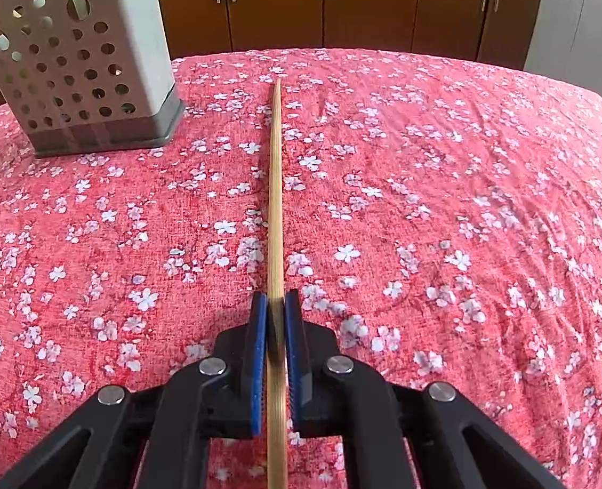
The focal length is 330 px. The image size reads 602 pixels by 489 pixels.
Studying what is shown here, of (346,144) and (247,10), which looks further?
(247,10)

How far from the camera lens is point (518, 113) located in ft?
0.771

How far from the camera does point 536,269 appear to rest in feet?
0.454

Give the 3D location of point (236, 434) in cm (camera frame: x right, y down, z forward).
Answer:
(-1.3, 4.3, 6.3)

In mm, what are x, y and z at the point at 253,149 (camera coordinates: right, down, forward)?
(-28, -56, 188)

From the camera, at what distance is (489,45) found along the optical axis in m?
1.174

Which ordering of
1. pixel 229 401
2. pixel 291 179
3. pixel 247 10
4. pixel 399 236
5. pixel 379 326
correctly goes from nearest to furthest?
pixel 229 401, pixel 379 326, pixel 399 236, pixel 291 179, pixel 247 10

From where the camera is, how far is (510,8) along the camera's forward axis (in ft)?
3.284

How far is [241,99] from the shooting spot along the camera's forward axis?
0.732 feet

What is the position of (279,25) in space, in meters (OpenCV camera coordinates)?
(-0.068, -0.834, 1.062)

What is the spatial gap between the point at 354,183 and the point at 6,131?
33.6cm

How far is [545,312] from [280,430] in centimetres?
12.7

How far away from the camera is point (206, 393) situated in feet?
0.218

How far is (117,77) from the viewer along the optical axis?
14.8 centimetres

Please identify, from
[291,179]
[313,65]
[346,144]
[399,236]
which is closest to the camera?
[399,236]

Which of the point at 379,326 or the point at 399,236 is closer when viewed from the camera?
the point at 379,326

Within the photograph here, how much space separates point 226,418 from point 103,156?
0.637 feet

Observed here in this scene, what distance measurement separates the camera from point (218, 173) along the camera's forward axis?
17.5 centimetres

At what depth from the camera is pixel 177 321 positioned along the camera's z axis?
0.403ft

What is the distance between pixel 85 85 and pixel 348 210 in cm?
17.0

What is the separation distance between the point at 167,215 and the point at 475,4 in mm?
1579

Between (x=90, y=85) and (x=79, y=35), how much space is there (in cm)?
3.5

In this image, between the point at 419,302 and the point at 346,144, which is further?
the point at 346,144
